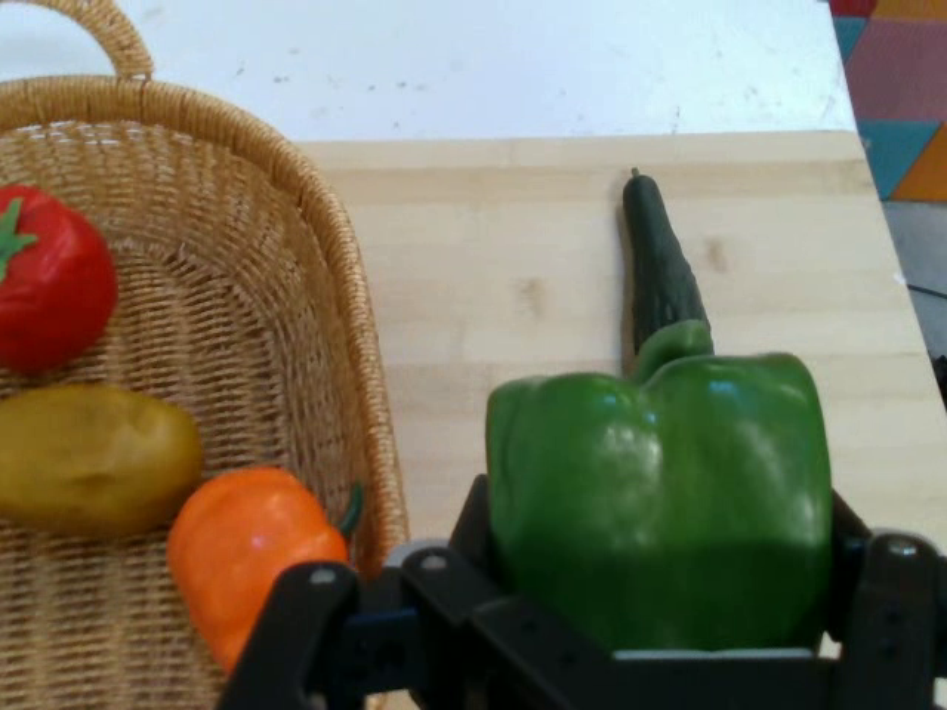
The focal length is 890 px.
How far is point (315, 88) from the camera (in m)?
0.523
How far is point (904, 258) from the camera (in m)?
1.191
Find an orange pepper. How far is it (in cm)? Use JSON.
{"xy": [252, 524], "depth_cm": 30.1}
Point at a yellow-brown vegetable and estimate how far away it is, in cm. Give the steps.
Pixel: (99, 459)
Endpoints: (101, 385), (101, 536)
Size in pixels = 536 − 385 = 151 px
Physical size ≈ 5.8 cm
Depth = focal length × physical size / size in pixels = 890 × 5.8 / 151 = 34.2 cm
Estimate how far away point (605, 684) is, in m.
0.099
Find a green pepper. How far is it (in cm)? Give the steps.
Pixel: (662, 494)
Endpoints: (490, 492), (828, 481)
Size in pixels = √((828 − 490)² + (492 − 481)²) = 338 px
Physical size ≈ 5.5 cm
Depth = focal length × physical size / size in pixels = 890 × 5.5 / 338 = 14.5 cm
